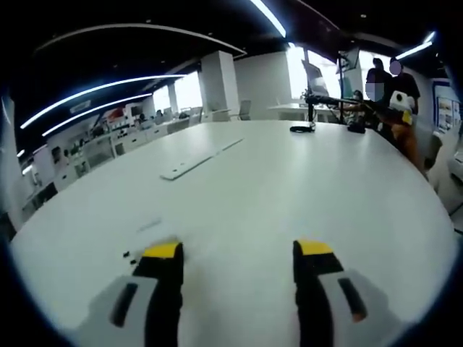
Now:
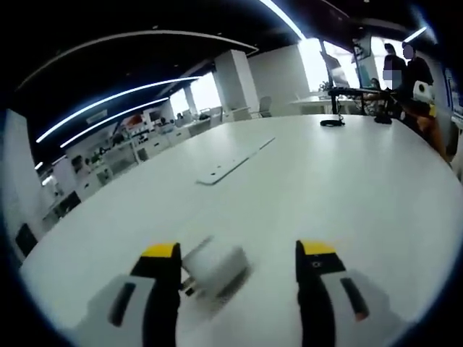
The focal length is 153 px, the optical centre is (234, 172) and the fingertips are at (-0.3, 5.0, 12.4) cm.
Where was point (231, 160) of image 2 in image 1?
[197, 158]
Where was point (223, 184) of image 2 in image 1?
[184, 180]
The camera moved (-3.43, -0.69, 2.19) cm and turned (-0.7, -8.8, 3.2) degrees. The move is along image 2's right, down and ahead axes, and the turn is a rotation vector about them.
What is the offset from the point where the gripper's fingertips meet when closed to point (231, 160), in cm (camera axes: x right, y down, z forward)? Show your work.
In image 1: (197, 158)
Lens distortion: too large to triangulate
Depth by eye ≈ 37.5 cm
Right of the camera ≈ -0.8 cm
Down from the camera ≈ -3.2 cm
From the fingertips = (right, down, depth) − fingertips = (-0.8, -3.2, 37.5) − (-0.3, 5.0, 12.4) = (-0.5, -8.2, 25.1) cm
Between the fingers? no
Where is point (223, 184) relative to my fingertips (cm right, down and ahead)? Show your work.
In image 1: (184, 180)
Lens distortion: too large to triangulate
Depth by eye ≈ 28.1 cm
Right of the camera ≈ -2.2 cm
Down from the camera ≈ 2.2 cm
From the fingertips = (right, down, depth) − fingertips = (-2.2, 2.2, 28.1) − (-0.3, 5.0, 12.4) = (-1.9, -2.8, 15.7) cm
Between the fingers? no
